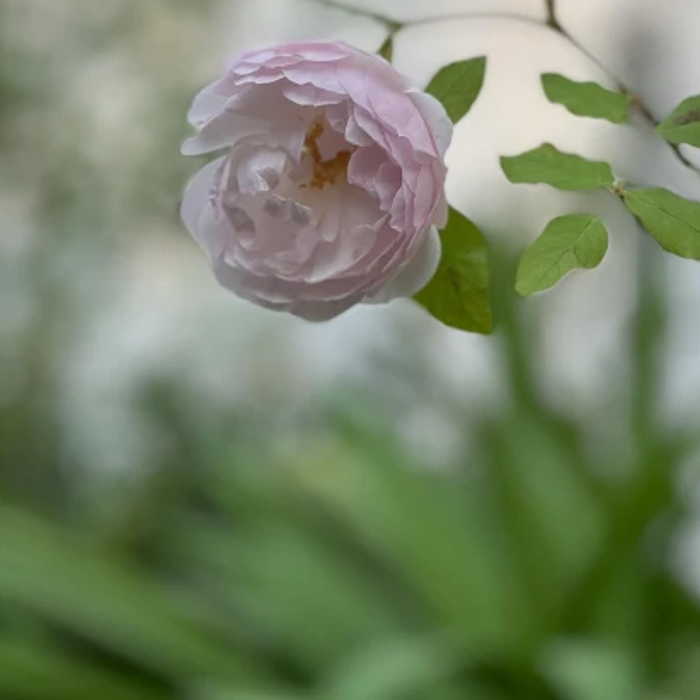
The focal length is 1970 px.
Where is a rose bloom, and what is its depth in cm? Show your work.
Location: (317, 179)
Endpoints: (269, 50), (361, 298)
Apparent size = √((361 − 269)² + (298 − 50)²) = 265 px
Actual size ≈ 7.4 cm
Distance = focal length × actual size / apparent size = 1970 × 7.4 / 265 = 55.0 cm
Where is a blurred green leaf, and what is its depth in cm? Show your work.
Location: (460, 278)
Endpoints: (457, 210), (462, 331)
Apparent size = √((462 − 457)² + (331 − 210)²) = 121 px
Actual size ≈ 3.4 cm
Distance = focal length × actual size / apparent size = 1970 × 3.4 / 121 = 55.4 cm
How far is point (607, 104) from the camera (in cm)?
57.7
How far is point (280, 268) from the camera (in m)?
0.547
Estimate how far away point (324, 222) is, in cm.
55.1
